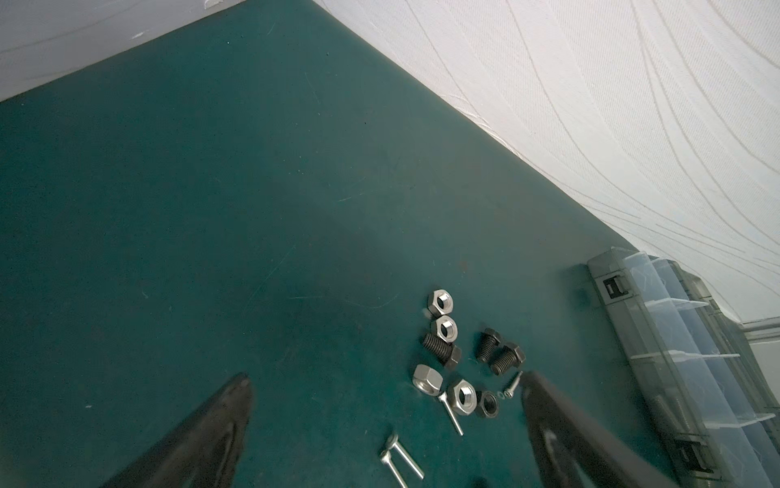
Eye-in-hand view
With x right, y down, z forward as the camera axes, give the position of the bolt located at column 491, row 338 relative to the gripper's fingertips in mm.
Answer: (112, 47, 189)
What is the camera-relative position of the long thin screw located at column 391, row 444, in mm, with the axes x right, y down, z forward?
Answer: (5, 149, 209)
